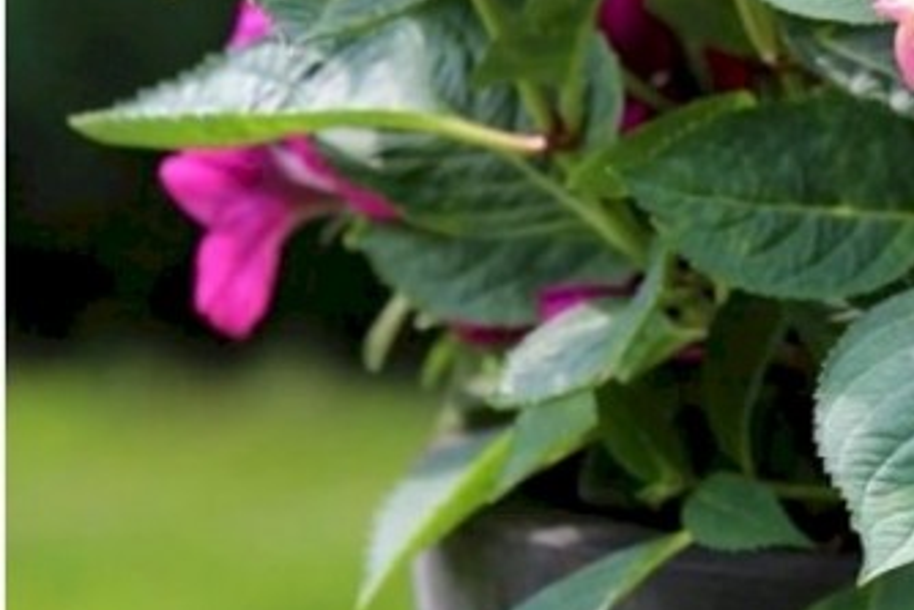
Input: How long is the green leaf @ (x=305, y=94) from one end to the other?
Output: 0.4 feet
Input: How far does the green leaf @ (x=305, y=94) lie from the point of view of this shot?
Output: 5.0 feet
